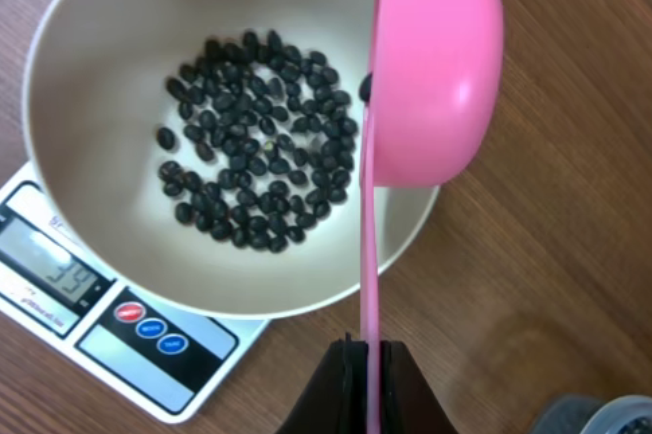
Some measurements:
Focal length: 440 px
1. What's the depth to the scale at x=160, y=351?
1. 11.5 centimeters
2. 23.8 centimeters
2. 23.8 centimeters
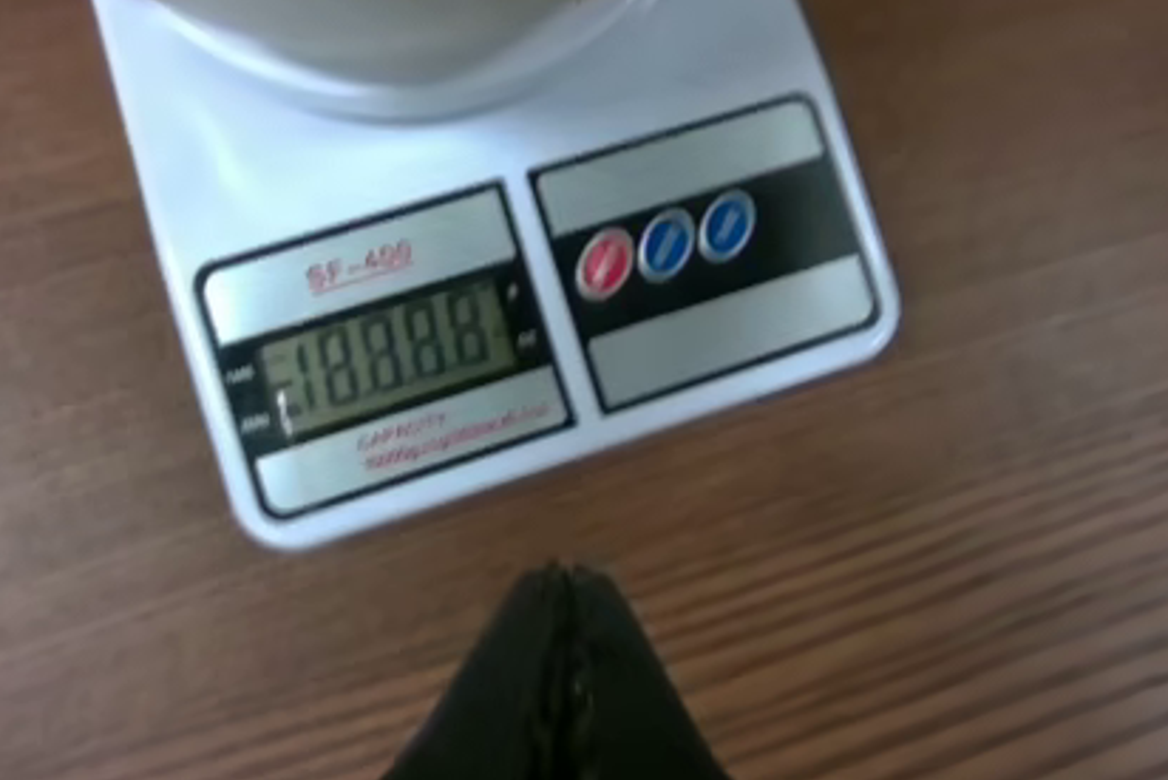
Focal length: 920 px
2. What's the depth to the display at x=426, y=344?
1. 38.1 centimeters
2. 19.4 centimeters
2. 19.4 centimeters
